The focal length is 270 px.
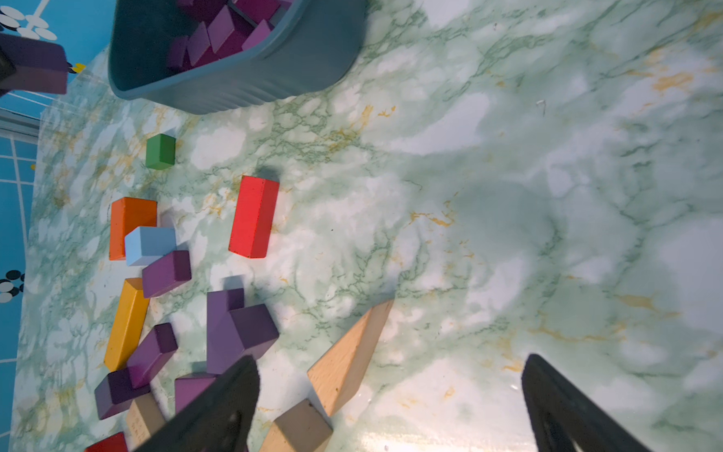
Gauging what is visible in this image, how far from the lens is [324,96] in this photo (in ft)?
0.705

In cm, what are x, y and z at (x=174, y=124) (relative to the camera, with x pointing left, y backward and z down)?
(21.0, -32.3, -10.8)

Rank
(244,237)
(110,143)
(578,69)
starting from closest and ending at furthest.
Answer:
(578,69)
(244,237)
(110,143)

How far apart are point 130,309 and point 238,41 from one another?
27.4 centimetres

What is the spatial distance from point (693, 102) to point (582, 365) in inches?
4.85

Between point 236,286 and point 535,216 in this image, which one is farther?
point 236,286

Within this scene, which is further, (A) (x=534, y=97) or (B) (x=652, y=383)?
(A) (x=534, y=97)

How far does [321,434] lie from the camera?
183mm

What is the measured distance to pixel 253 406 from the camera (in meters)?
0.095

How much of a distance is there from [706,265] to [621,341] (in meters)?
0.045

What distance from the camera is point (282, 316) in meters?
0.219

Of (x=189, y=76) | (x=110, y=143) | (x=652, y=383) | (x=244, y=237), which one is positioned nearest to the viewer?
(x=652, y=383)

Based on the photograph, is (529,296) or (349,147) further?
(349,147)

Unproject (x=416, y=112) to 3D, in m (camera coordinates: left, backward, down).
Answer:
(-0.037, -0.175, -0.070)

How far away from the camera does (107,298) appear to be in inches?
14.38

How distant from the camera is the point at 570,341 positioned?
12.7 centimetres

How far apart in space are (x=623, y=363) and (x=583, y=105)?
11.7 cm

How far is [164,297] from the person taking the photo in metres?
0.301

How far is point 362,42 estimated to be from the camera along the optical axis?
0.201 m

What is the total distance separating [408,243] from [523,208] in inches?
2.66

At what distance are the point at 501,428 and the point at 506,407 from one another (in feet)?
0.034

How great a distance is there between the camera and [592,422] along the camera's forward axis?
61 millimetres

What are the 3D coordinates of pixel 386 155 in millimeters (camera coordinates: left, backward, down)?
(-18, -184, -45)
